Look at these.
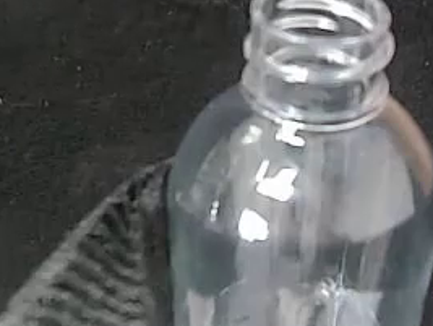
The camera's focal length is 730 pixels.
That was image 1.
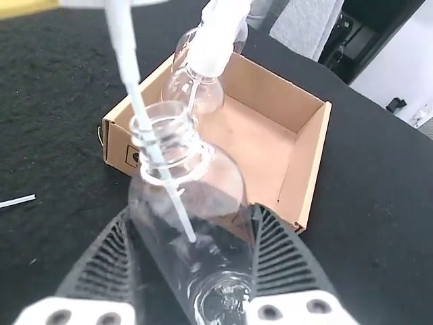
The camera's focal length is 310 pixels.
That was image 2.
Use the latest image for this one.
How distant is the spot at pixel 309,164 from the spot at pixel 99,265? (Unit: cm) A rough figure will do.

19 centimetres

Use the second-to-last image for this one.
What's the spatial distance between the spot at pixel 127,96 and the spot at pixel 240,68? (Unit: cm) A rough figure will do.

3 centimetres

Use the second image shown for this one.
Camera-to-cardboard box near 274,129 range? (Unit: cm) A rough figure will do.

32 centimetres

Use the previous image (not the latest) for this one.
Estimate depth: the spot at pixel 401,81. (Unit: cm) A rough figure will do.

20 centimetres

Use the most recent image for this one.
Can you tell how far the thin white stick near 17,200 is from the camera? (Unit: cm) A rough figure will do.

20 centimetres

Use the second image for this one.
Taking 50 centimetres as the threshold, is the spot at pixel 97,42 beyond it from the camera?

No

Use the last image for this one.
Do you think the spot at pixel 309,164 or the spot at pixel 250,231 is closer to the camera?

The spot at pixel 250,231

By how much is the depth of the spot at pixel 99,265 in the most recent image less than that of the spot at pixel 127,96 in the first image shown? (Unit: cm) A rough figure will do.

12 centimetres

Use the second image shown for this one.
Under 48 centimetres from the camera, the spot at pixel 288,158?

Yes

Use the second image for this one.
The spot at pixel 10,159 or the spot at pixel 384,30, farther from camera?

The spot at pixel 384,30

